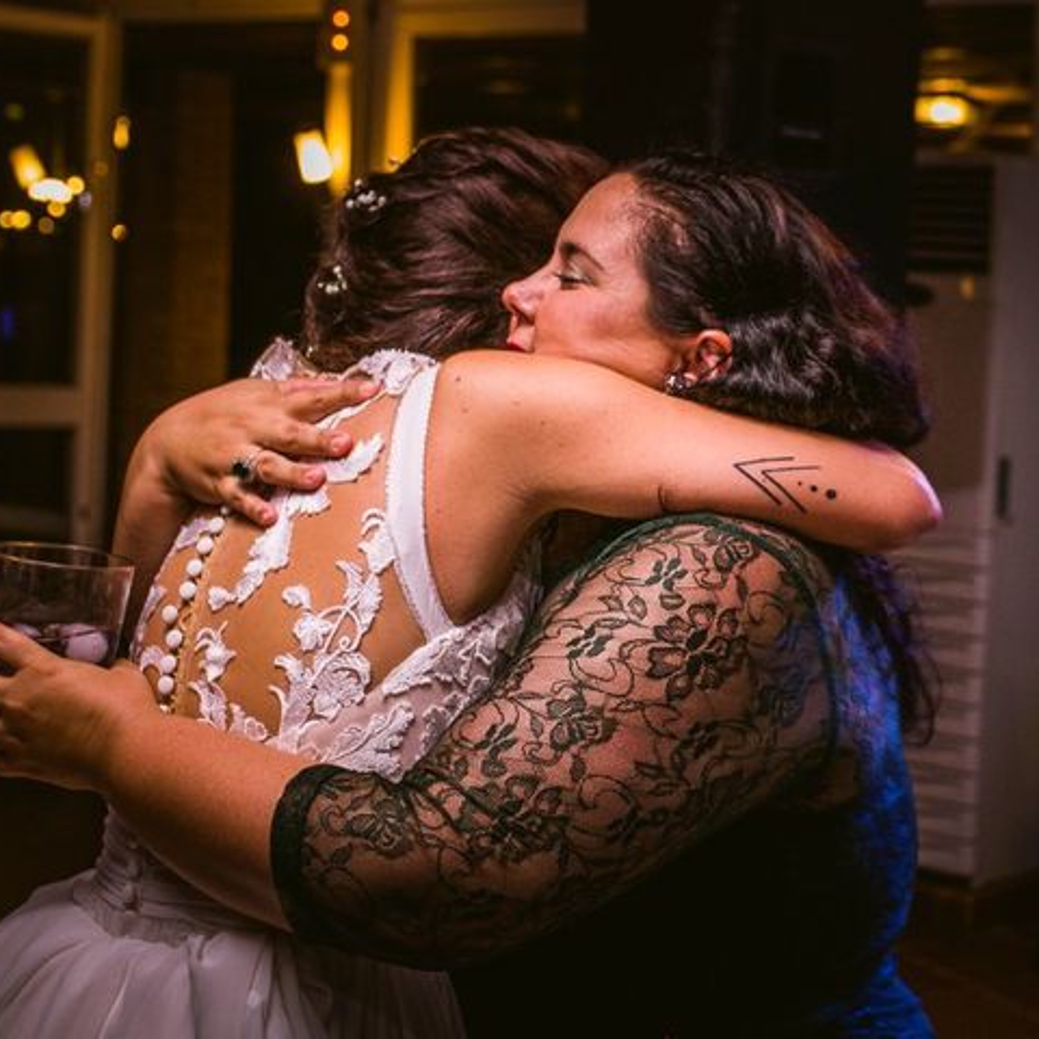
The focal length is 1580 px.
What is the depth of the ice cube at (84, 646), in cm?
134.3
